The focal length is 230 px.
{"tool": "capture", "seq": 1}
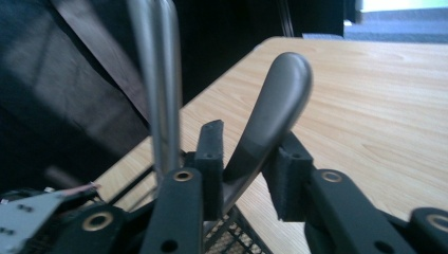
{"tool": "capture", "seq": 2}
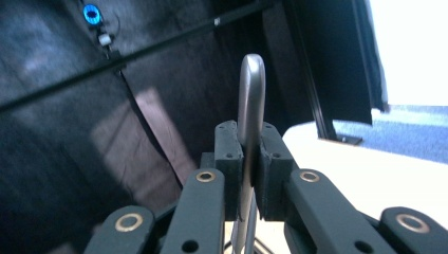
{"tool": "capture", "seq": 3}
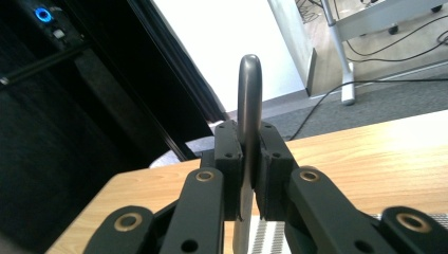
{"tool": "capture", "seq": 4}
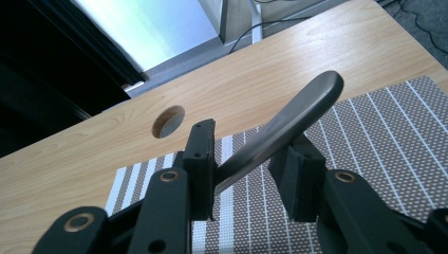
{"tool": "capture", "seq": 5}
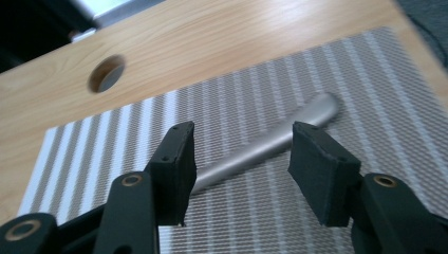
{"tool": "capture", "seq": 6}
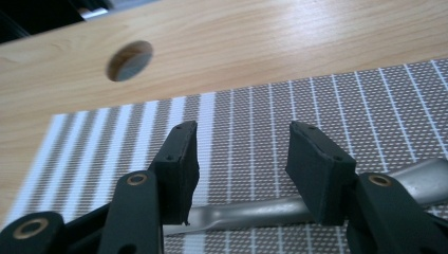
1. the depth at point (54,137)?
About 190 mm.
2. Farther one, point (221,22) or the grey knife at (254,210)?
Point (221,22).
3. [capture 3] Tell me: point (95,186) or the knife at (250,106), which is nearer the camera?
The knife at (250,106).
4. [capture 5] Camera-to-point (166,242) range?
About 135 mm.
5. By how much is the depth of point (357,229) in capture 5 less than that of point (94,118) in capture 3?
1293 mm.
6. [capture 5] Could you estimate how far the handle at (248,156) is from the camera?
About 136 mm.
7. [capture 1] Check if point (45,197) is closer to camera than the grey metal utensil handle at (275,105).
No.
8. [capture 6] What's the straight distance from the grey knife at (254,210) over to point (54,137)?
About 177 mm.
